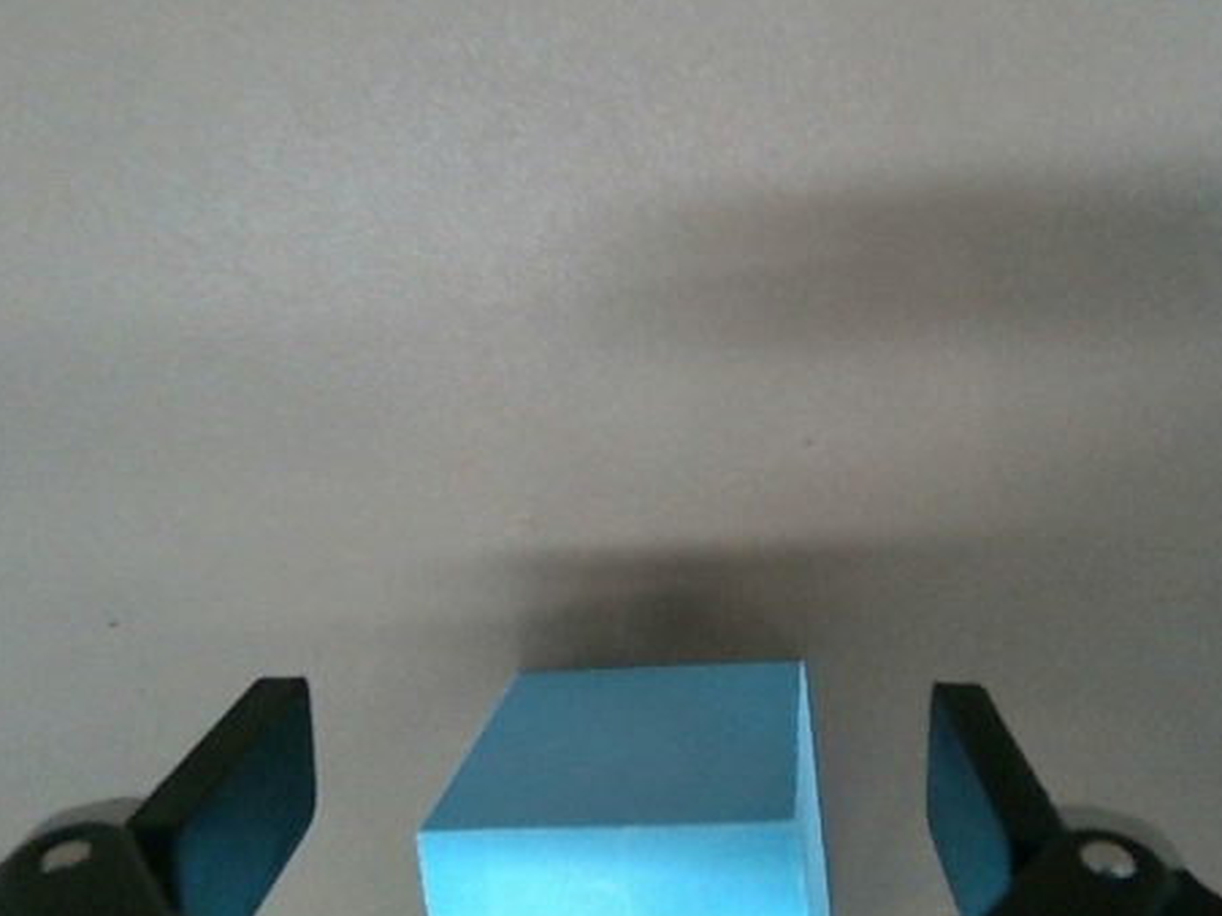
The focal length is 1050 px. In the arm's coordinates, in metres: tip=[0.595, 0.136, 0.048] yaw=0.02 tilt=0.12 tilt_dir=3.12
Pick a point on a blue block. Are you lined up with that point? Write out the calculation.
Blue block: at (619, 841)
Where the gripper would land: (666, 635)
Error right in the picture ≈ 0.003 m
Error up in the picture ≈ -0.008 m
Picture right, in the arm's axes = (cos(yaw), sin(yaw)) = (cos(0.02), sin(0.02)) = (1.000, 0.020)
Picture up, in the arm's axes = (-sin(yaw), cos(yaw)) = (-0.020, 1.000)
Move = error right × picture right + error up × picture up = 0.003 × (1.000, 0.020) + (-0.008) × (-0.020, 1.000) = (0.003, -0.008) m
Target = tip + move = (0.595, 0.136) + (0.003, -0.008) = (0.598, 0.128) m
Length of the move = √(0.003² + (-0.008)²) = 0.009 m
Lined up (within 0.02 m)? 0.009 < 0.02, so yes
